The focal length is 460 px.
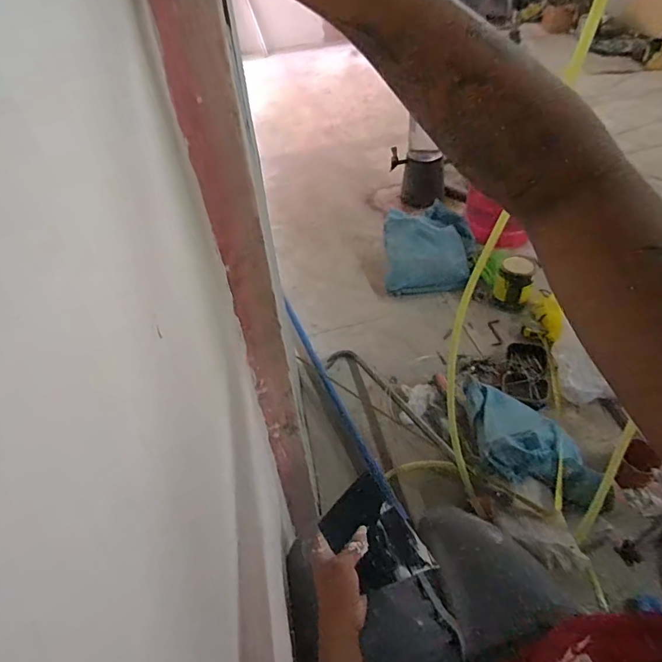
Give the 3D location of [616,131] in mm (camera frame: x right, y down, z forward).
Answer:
(1309, -913, 2118)

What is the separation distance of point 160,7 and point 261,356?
0.33m

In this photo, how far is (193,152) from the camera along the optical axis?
0.37 metres

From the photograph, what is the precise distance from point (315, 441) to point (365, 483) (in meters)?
0.44

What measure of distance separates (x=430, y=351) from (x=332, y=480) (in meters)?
0.42

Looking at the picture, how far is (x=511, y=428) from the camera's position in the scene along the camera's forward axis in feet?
3.08

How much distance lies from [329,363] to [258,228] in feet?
2.54

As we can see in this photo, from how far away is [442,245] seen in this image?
1316mm

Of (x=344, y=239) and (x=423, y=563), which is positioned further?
(x=344, y=239)

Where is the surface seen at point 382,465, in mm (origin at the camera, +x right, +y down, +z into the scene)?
(113, 292, 1011)

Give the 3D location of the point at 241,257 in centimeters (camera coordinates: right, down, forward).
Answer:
(-8.6, -7.1, 44.7)

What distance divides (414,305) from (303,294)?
335 mm

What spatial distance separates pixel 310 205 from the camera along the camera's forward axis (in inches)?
69.87

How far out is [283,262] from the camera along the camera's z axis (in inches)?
55.77

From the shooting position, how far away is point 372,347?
1289 mm

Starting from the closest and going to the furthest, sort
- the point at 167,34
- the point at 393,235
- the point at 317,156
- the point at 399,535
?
the point at 167,34 < the point at 399,535 < the point at 393,235 < the point at 317,156

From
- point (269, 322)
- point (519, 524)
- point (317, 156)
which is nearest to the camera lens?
point (269, 322)

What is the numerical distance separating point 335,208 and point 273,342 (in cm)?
129.8

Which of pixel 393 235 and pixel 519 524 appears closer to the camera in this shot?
pixel 519 524

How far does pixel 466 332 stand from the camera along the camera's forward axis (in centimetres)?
127.5

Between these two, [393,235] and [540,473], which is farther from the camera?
[393,235]

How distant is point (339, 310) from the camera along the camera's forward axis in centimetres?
139.5

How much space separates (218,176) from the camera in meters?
0.39
